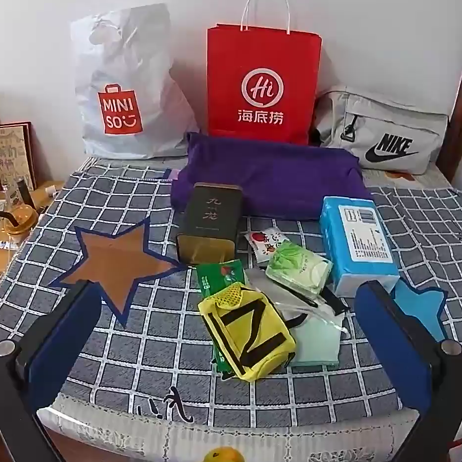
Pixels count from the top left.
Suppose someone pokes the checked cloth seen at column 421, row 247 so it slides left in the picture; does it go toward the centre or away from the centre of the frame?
toward the centre
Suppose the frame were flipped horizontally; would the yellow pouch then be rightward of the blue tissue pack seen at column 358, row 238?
yes
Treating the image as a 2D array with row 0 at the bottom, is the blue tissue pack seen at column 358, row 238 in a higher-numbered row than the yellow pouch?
yes
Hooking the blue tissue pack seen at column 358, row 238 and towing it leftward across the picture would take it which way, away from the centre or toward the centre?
toward the centre
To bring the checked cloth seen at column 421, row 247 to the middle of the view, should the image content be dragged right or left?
left
